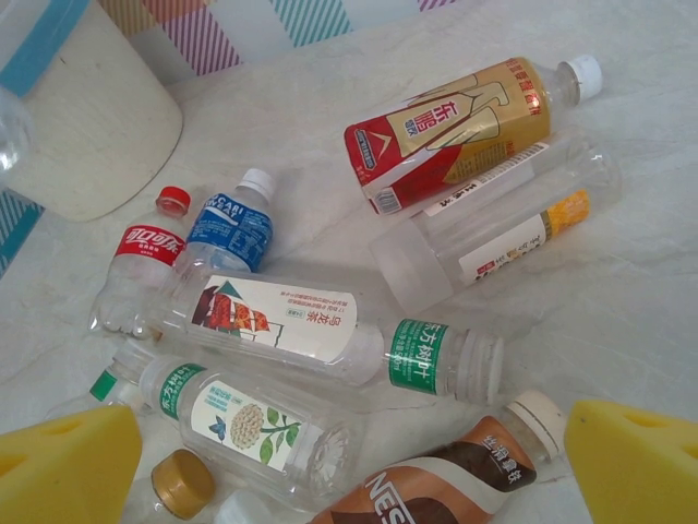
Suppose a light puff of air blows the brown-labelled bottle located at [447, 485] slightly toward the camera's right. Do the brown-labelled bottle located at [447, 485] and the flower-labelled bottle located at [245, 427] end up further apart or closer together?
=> further apart
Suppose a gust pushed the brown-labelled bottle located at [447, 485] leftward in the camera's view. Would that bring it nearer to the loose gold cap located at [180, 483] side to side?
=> yes
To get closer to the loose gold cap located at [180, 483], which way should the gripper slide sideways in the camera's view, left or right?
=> left
